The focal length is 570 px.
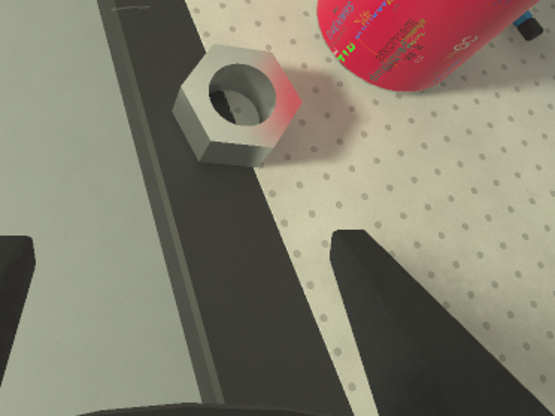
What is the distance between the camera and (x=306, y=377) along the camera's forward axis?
20.0 centimetres

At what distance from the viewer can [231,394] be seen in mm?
190

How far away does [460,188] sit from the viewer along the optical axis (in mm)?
241

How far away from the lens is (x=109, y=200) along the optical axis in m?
1.050

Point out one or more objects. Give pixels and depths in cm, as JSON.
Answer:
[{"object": "nut", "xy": [246, 81], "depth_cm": 21.2}]

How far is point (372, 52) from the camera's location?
0.221m

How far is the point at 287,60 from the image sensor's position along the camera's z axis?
9.16 inches

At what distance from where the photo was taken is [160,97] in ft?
0.692

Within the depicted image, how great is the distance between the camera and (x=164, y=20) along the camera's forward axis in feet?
0.725

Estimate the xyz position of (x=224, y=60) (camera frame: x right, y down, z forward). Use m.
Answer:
(-0.019, -0.053, 0.199)

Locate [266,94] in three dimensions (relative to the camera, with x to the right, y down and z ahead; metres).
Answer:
(-0.004, -0.042, 0.210)
